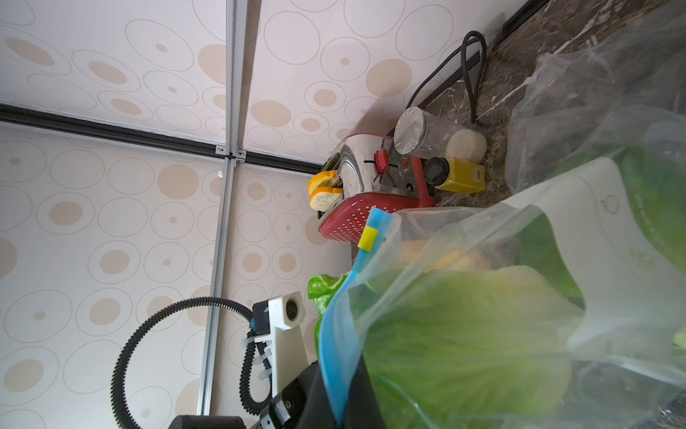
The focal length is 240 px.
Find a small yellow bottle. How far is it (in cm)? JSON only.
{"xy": [453, 174], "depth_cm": 38.0}
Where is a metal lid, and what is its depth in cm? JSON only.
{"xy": [411, 127], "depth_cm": 37.7}
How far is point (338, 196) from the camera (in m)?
0.539
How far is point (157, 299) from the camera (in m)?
0.639
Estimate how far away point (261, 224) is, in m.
0.804
